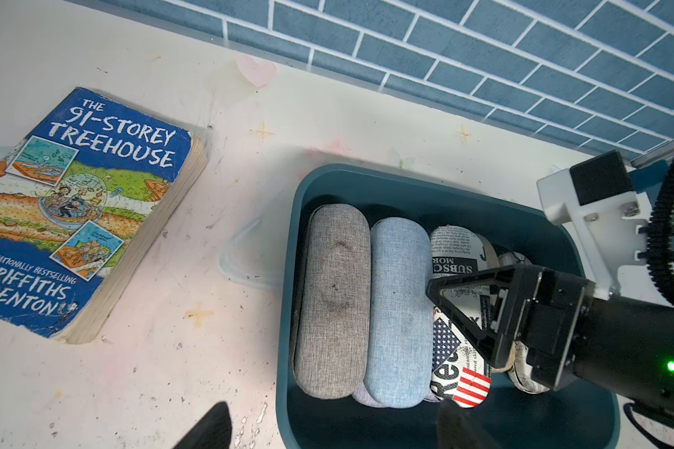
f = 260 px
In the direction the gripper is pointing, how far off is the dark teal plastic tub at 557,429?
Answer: roughly 11.1cm
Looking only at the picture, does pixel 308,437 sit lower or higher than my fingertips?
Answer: lower
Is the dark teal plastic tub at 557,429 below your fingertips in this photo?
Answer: yes
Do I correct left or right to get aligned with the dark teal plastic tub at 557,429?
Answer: right
